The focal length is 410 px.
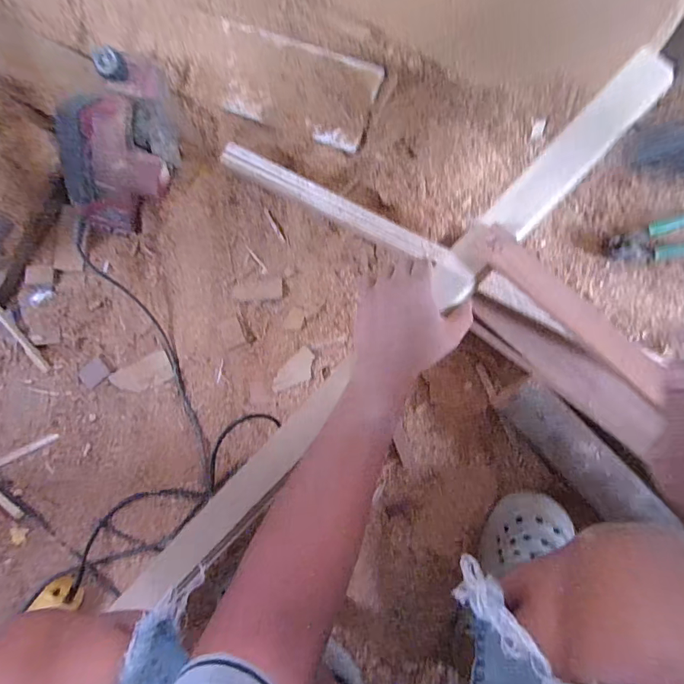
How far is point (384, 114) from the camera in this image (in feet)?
2.08

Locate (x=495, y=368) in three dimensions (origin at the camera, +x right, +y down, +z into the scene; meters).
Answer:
(0.223, 0.038, 0.599)

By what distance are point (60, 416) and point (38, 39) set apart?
2.120 feet

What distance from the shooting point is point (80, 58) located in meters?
0.69

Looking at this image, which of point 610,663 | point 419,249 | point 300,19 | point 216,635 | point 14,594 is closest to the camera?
point 610,663

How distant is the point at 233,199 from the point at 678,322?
0.69 metres

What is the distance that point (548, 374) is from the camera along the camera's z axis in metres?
0.57

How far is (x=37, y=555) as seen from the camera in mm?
718

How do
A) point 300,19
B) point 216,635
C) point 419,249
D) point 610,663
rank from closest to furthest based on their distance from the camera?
point 610,663 < point 216,635 < point 419,249 < point 300,19

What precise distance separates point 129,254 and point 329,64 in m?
0.44

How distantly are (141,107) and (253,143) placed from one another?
164mm

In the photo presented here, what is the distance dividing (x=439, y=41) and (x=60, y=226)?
0.67 meters

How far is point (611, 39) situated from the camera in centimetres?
54.5

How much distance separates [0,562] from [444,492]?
773 mm

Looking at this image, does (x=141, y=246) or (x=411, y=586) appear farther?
(x=141, y=246)

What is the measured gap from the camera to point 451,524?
612 millimetres

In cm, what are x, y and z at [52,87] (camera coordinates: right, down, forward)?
(-48.9, -43.0, 69.6)

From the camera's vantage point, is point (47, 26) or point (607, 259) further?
point (47, 26)

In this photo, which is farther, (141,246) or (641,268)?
(141,246)

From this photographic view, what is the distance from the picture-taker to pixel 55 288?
70.3cm

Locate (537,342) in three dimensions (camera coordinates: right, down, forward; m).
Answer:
(0.267, 0.001, 0.564)

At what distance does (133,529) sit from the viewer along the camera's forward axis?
689mm

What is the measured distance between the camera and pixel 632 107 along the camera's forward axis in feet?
1.52
